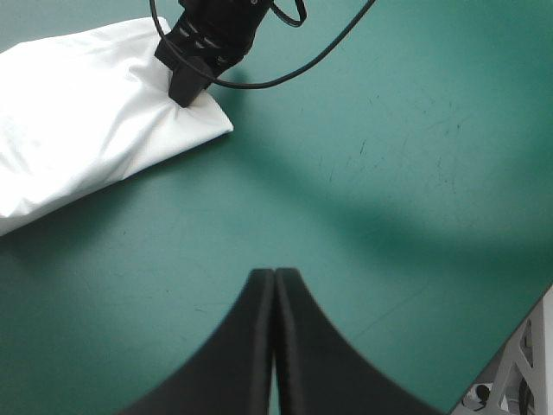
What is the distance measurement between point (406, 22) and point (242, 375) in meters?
0.585

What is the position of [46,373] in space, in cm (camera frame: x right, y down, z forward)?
(-17.3, 14.4, 33.0)

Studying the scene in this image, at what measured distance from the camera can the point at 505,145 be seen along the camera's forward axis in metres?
0.505

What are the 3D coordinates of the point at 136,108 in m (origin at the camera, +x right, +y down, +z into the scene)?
(-0.131, -0.075, 0.414)

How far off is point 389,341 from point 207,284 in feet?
0.559

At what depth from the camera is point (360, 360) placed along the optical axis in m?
0.075

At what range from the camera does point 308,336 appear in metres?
0.081

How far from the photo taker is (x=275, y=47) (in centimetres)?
51.1

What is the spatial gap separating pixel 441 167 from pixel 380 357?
21.9 centimetres

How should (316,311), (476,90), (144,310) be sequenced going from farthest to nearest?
(476,90)
(144,310)
(316,311)

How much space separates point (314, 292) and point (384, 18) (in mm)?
375

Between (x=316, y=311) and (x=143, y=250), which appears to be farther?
(x=143, y=250)

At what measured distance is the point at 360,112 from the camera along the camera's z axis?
491 millimetres

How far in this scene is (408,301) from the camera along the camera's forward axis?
405mm

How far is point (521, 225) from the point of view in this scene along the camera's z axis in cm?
46.2

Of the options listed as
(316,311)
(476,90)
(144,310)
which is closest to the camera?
(316,311)

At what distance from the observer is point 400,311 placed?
15.71 inches

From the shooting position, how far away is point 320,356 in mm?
75

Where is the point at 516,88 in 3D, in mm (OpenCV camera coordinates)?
(308, -124, 548)

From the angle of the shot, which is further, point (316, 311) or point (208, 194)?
point (208, 194)

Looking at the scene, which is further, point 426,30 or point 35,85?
point 426,30

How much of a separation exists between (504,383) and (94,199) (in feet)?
1.997

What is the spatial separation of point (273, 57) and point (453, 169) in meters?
0.241
